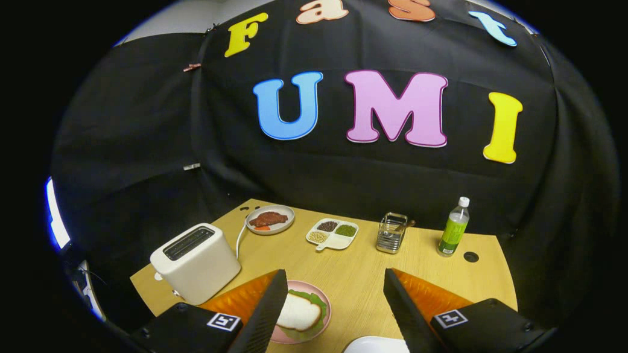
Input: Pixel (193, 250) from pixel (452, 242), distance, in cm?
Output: About 67.6 centimeters
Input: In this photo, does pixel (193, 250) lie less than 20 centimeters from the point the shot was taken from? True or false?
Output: False
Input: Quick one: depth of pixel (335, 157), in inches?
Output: About 29.7 inches
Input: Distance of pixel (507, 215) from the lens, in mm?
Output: About 488 millimeters
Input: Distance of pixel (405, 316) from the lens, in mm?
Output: About 75 millimeters
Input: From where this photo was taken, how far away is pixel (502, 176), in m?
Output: About 0.469 meters
